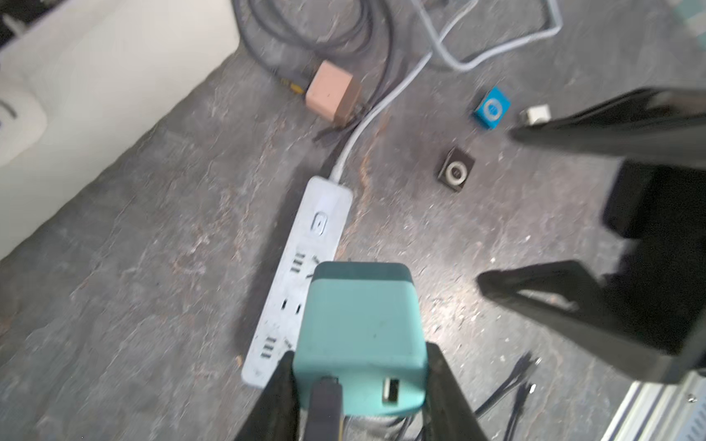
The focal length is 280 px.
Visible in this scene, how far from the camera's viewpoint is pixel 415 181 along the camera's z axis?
11.86 inches

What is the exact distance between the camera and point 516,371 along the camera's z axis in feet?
1.02

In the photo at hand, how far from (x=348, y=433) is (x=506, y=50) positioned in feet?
1.44

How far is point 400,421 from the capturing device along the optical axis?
0.28 metres

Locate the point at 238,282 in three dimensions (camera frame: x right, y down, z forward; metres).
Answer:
(-0.107, 0.054, 0.263)

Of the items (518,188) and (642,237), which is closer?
(642,237)

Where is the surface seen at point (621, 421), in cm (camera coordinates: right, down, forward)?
(32.3, 22.7, 33.5)

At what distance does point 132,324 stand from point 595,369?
0.50 m

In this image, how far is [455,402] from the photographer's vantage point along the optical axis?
2.83 inches

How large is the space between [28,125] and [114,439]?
24.2cm

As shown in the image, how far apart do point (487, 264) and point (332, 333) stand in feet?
0.91

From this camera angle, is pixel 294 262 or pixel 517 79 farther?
pixel 517 79

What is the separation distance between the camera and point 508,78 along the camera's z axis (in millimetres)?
331

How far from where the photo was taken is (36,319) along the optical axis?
23.3 cm

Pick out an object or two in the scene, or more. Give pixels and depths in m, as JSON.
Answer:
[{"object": "teal charger", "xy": [360, 314], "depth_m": 0.091}, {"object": "grey power strip", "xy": [322, 213], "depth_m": 0.253}]

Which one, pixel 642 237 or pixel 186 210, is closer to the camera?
pixel 642 237

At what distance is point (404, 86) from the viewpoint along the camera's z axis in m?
0.30

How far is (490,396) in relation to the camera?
11.99 inches
